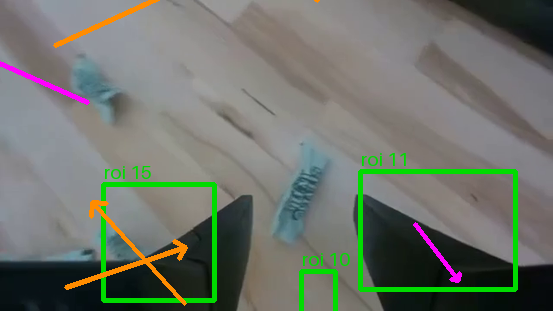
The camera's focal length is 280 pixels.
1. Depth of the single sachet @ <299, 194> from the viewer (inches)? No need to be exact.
6in
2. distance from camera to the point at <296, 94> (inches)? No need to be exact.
7in
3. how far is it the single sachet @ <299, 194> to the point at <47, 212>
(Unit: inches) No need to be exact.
7in
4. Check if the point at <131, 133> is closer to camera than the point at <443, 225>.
Nope
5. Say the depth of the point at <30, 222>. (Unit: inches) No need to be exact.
8in
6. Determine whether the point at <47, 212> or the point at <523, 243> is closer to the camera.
The point at <523, 243>
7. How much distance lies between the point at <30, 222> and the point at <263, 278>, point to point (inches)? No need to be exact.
7in
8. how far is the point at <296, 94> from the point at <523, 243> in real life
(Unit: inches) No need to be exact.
6in
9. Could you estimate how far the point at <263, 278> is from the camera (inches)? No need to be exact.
6in
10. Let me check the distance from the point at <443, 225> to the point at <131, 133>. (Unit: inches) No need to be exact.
8in
